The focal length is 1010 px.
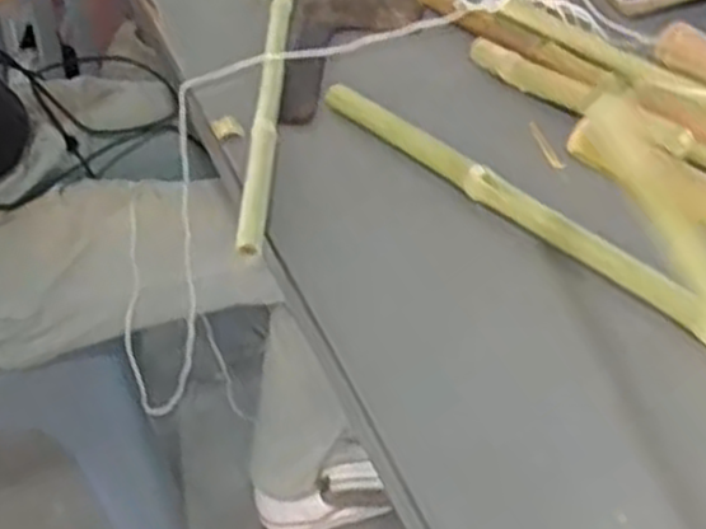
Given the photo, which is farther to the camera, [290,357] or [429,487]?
[290,357]

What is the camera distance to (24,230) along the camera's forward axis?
925 millimetres

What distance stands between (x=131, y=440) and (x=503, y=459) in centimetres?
74.1

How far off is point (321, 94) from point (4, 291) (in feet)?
1.330

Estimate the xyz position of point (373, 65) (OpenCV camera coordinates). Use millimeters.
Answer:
(14, -136, 687)

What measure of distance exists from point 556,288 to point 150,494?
77.8 centimetres

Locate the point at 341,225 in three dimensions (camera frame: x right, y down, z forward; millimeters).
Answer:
(-7, -22, 580)

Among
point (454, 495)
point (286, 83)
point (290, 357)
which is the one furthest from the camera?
point (290, 357)

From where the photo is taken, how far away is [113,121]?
110.0 centimetres

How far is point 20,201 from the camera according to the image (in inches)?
37.35

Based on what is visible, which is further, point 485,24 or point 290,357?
point 290,357

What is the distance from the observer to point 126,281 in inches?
37.22

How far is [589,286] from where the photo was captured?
52.3 cm

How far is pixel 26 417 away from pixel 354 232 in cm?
63.0

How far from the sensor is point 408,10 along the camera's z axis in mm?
742

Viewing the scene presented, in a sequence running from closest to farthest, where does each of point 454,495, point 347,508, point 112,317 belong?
point 454,495 → point 112,317 → point 347,508

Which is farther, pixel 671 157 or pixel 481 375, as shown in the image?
pixel 671 157

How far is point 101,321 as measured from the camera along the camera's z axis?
977 mm

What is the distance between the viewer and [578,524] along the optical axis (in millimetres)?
446

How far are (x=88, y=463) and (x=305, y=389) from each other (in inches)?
10.04

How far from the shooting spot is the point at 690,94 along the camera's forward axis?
65.6cm

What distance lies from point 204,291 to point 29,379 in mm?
202

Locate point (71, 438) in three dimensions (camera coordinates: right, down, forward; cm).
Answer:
(-30.5, 18.7, 110.7)
